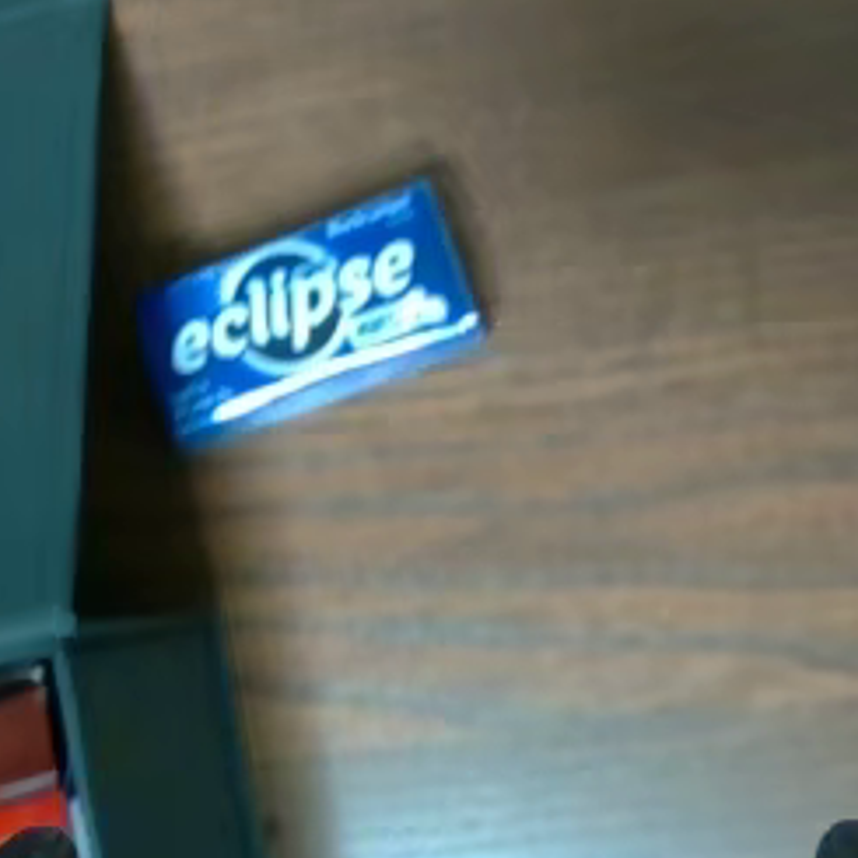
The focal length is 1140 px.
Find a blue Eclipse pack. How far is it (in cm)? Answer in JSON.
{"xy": [323, 313], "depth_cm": 26.6}
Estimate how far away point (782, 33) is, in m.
0.276
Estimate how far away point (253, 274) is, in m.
0.269
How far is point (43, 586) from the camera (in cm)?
21.6
